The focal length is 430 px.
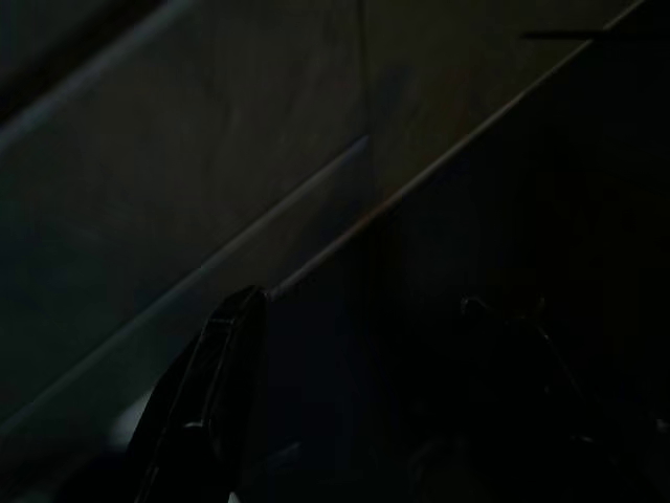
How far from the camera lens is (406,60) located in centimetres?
37.0

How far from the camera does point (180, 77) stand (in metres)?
0.230

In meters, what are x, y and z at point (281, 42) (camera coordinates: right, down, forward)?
(-0.034, -0.127, 0.259)

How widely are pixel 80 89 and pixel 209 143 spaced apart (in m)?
0.096

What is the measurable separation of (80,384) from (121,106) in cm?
36.8

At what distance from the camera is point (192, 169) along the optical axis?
11.75 inches

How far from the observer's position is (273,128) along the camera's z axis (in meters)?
0.323

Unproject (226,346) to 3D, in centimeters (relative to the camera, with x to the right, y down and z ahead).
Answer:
(-2.1, 1.9, 8.2)

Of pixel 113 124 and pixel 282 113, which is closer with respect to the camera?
pixel 113 124

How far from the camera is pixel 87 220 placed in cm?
26.9

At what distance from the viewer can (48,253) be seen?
0.269 meters

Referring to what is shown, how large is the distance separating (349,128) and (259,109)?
12.5 centimetres

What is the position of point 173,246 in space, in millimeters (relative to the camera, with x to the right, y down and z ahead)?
(-141, -3, 363)

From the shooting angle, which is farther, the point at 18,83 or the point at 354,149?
the point at 354,149

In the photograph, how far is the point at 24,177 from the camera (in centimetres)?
21.7

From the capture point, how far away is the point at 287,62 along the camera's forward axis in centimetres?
27.6

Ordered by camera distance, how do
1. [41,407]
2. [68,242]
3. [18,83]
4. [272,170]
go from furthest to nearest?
[41,407] > [272,170] > [68,242] > [18,83]

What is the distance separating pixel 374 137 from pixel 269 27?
0.737 ft

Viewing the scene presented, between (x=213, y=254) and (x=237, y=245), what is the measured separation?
0.101ft

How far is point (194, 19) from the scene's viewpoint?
0.209 m

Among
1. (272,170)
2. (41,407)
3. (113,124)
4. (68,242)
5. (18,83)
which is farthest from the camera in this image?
(41,407)

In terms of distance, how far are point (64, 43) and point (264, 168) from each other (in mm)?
188

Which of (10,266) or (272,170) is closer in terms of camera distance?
(10,266)
